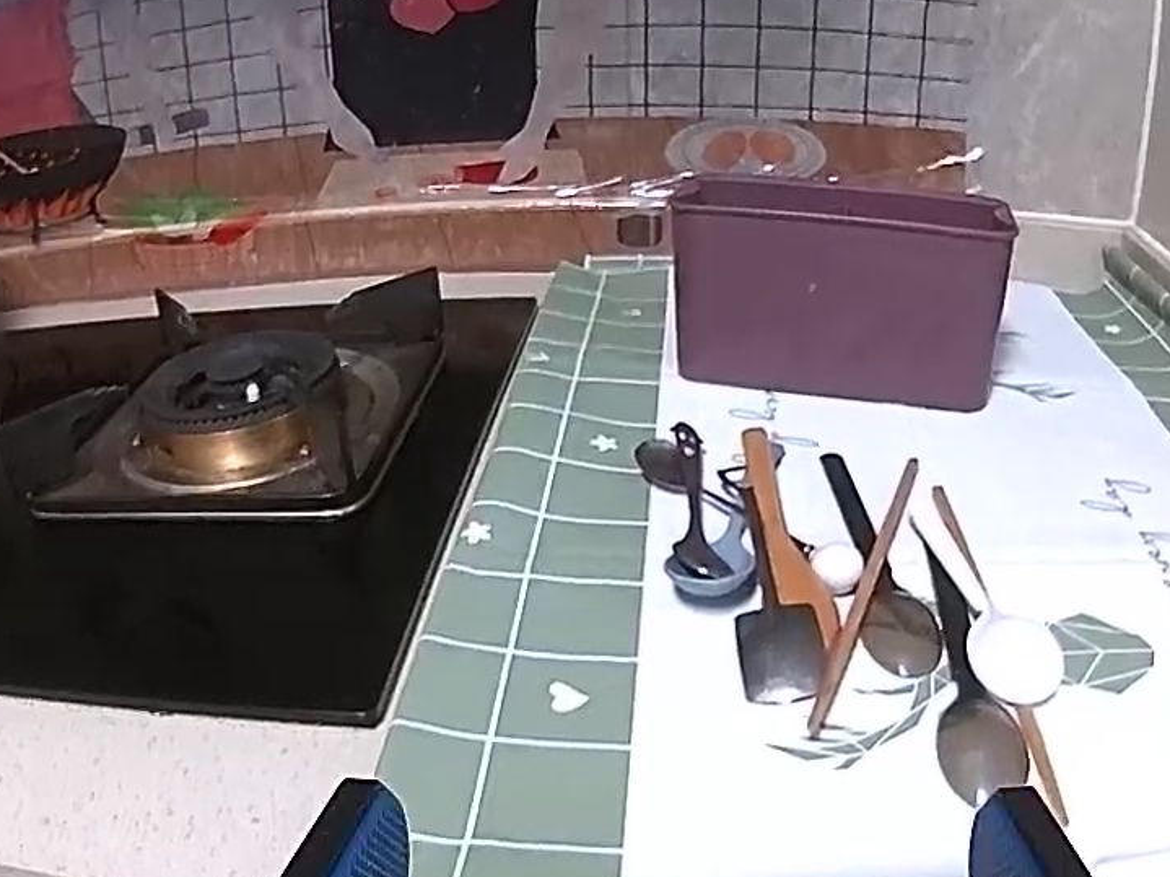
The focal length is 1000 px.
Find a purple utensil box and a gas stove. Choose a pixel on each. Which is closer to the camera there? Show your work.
Purple utensil box: at (811, 285), depth ≈ 53.2 cm
Gas stove: at (187, 513), depth ≈ 44.8 cm
Compare the depths: 44.8 < 53.2
Closer to the camera: gas stove
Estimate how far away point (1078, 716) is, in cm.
34.8
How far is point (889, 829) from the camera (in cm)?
30.7
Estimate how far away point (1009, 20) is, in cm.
64.6
